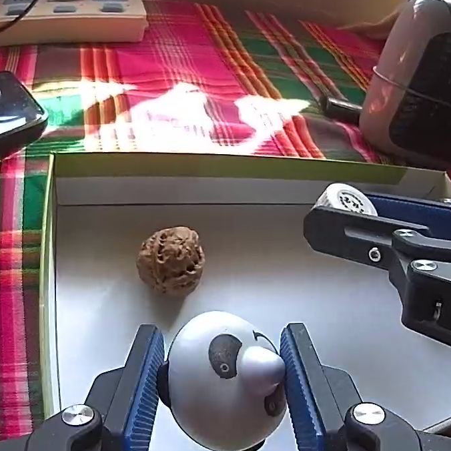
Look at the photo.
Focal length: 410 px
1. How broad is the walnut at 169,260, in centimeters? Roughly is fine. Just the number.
3
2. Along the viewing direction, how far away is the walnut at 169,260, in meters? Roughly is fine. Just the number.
0.16
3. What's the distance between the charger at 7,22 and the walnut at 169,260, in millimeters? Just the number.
257
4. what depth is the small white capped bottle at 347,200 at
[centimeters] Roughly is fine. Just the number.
17
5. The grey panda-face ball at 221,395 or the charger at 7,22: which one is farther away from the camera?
charger
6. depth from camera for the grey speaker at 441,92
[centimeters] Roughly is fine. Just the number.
25
